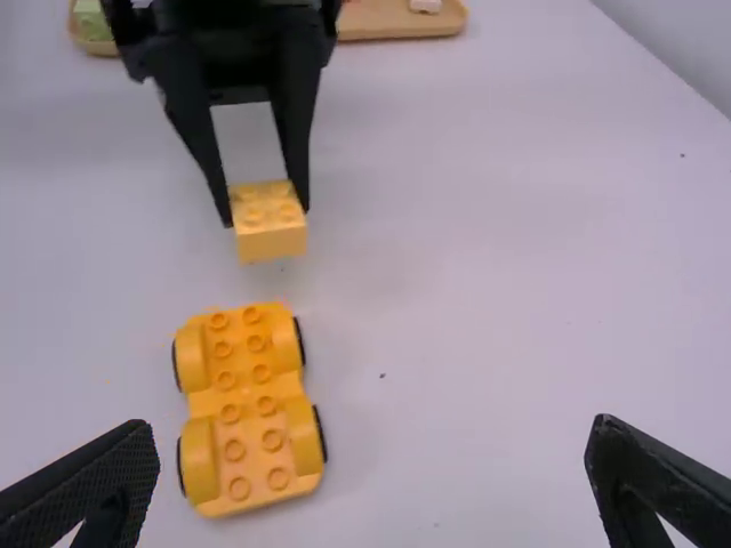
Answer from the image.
**How far back from the lens is the spot at <514, 282>? In cm, please. Number only.**
28.2

**In the actual world, the held block at <270, 234> is how far from the spot at <667, 184>? In cm, please. Number only.**
33.0

**How much distance separates the camera from the held block at <270, 234>? In cm, please. Number only.**
19.7

**Is the spot at <484, 239> or the spot at <101, 103> the nearer one?**
spot at <484, 239>

